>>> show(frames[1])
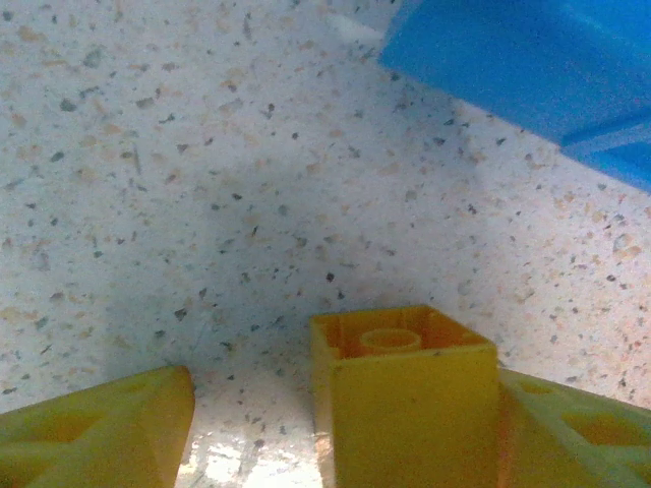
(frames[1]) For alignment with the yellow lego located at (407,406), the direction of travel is right.
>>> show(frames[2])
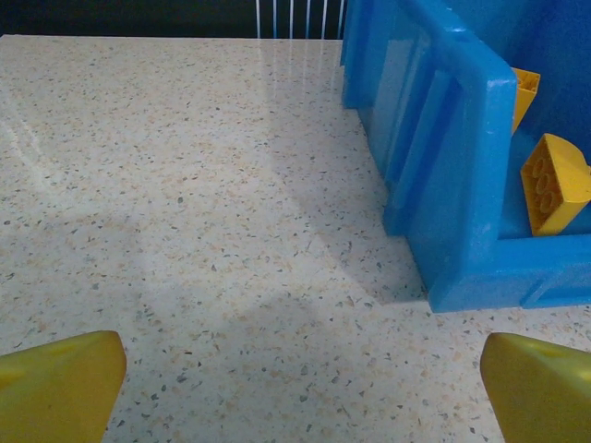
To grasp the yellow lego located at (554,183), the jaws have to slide right.
